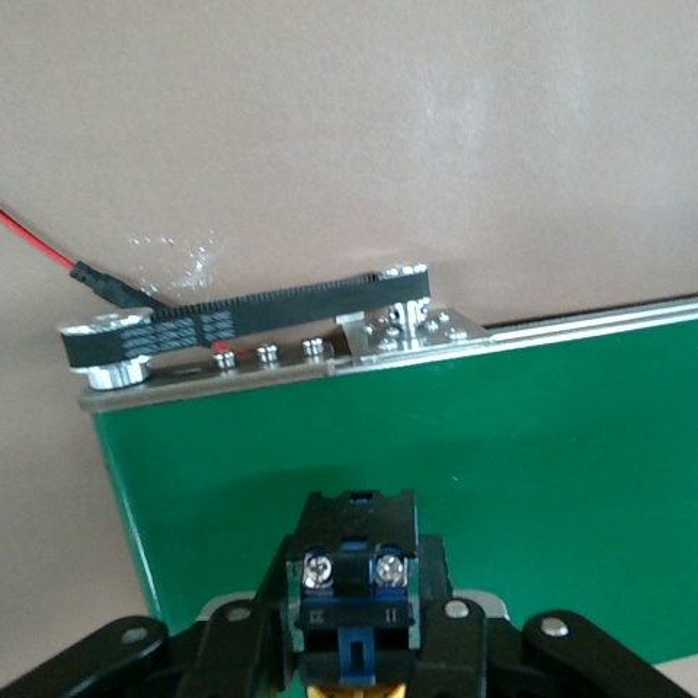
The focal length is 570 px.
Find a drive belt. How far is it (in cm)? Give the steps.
Pixel: (205, 323)
Edge pixels: (65, 347), (428, 288)
Size in pixels = sqrt((428 - 65)^2 + (347 - 288)^2) = 368 px
Real size: about 12.3 cm
Depth = focal length * real size / size in pixels = 570 * 12.3 / 368 = 19.1 cm
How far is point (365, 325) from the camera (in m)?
0.209
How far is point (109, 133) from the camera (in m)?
0.214
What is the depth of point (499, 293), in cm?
25.8
